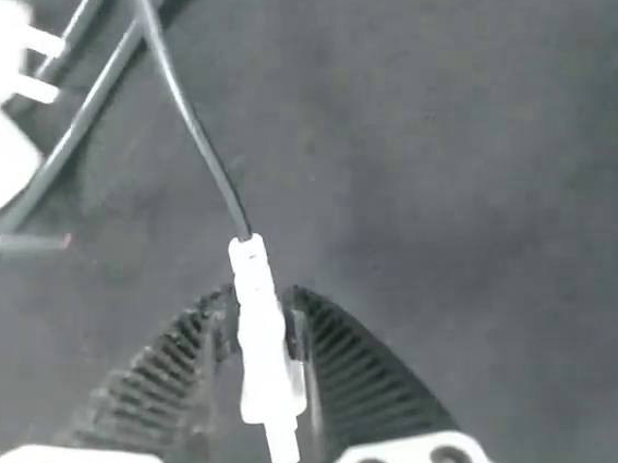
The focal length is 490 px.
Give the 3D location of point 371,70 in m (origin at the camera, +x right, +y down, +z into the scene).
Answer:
(0.019, -0.050, 0.154)

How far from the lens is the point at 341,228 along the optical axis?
17.3cm

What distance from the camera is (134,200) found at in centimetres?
16.2

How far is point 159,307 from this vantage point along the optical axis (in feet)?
0.581

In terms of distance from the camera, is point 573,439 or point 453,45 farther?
point 573,439

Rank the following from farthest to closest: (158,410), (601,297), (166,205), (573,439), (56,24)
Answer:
(573,439), (601,297), (166,205), (56,24), (158,410)

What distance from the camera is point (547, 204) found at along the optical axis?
177 mm

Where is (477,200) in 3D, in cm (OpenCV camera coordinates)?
(5.8, -1.1, 17.4)

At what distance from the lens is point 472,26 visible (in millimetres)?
153

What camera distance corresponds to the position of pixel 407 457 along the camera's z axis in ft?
0.253

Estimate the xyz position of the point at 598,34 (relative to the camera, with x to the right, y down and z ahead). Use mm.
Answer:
(90, -61, 157)

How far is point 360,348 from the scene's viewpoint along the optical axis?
0.104 meters

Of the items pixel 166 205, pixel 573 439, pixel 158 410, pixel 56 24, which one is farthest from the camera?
pixel 573 439

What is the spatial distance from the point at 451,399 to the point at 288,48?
0.492 feet

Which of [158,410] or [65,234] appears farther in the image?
[65,234]

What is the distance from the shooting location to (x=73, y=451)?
76 mm

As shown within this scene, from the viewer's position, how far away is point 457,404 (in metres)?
0.206

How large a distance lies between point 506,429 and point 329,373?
151 millimetres

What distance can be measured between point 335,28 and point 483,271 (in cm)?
10.0

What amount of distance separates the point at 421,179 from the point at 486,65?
0.040m

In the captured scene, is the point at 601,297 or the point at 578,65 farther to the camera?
the point at 601,297

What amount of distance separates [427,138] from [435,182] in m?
0.015

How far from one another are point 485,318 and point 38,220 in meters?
0.164
